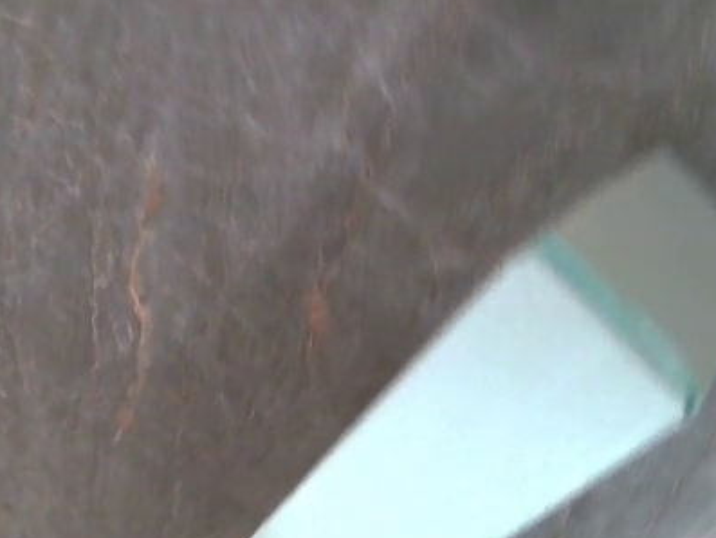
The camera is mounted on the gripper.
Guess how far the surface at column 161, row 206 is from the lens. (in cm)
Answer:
32.7 centimeters.
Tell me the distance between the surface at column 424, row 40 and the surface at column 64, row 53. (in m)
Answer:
0.186 meters.
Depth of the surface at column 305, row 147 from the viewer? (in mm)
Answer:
274 millimeters.
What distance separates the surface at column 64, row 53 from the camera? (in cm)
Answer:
33.1 centimeters.
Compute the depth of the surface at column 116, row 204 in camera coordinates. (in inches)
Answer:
13.5 inches.
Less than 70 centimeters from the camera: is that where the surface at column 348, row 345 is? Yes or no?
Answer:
Yes.
